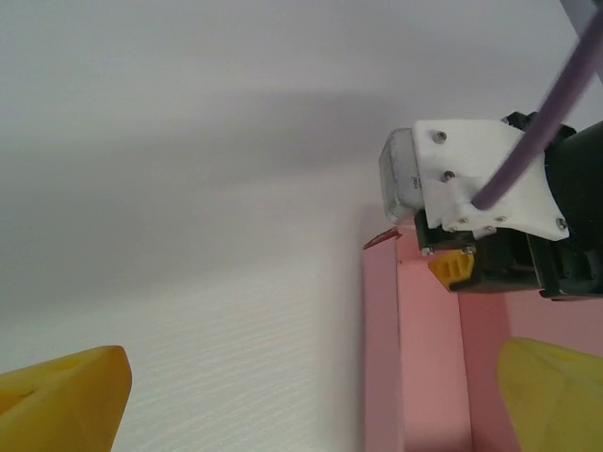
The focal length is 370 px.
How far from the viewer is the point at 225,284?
239 mm

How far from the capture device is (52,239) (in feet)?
0.673

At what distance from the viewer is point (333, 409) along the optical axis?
0.243 m

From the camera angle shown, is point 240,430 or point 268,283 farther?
point 268,283

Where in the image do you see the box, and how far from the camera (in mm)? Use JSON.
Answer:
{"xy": [424, 358], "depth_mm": 280}

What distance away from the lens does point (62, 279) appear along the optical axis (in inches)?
7.93

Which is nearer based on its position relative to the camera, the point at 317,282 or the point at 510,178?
the point at 510,178

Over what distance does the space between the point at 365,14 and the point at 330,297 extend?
1.004ft

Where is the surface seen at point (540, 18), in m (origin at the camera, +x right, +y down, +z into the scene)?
(0.386, -0.332, 0.584)

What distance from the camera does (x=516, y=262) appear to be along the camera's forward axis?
0.525ft

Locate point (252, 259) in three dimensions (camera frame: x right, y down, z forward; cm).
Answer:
(-3.1, 2.3, 25.2)

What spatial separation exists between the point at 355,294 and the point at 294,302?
5.1 centimetres

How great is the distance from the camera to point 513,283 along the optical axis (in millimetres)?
172

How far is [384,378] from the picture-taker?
22.3 centimetres

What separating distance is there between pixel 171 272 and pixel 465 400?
241 millimetres

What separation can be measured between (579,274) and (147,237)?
0.222 meters

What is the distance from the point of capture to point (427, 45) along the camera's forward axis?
1.388 ft

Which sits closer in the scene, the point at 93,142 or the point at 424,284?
the point at 93,142
